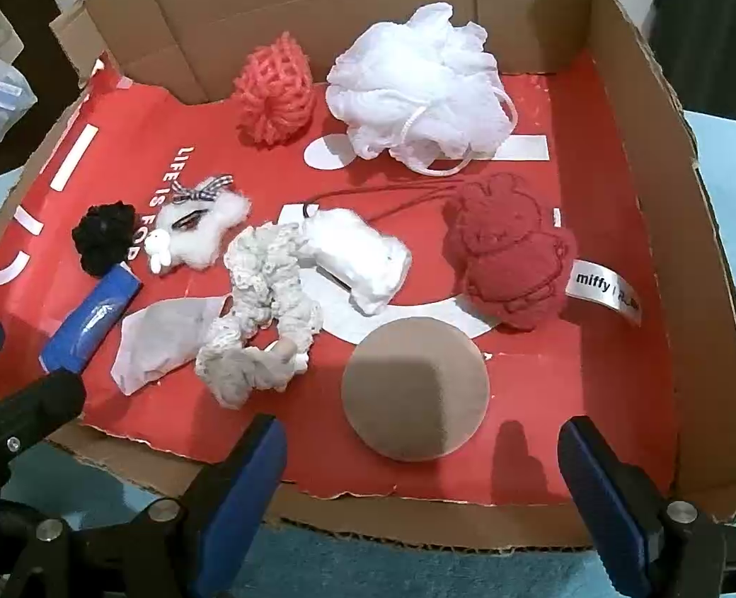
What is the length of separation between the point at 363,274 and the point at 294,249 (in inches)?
1.22

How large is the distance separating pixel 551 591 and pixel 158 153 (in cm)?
34.7

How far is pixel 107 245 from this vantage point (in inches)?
8.85

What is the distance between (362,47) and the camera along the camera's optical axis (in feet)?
0.62

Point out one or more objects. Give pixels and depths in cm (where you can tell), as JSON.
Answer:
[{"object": "white mesh pouf", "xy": [424, 83]}, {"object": "tan puff", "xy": [417, 398], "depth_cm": 15.2}, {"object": "red knit toy", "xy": [512, 253], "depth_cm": 15.0}]

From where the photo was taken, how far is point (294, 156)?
246mm

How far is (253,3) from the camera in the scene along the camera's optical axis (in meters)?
0.23

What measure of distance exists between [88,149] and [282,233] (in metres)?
0.21

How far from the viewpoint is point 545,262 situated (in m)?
0.14

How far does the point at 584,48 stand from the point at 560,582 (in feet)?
0.92

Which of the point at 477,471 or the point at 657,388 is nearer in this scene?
the point at 657,388

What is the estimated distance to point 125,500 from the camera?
0.17m

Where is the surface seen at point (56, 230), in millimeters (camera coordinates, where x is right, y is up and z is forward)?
(-214, 47, 240)

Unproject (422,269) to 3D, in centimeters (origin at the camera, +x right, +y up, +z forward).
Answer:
(2.3, 1.3, 18.9)

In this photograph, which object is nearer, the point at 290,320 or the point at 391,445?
the point at 391,445

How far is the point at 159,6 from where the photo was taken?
23.2 centimetres

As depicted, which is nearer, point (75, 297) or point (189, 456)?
point (189, 456)

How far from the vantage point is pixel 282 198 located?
228 millimetres
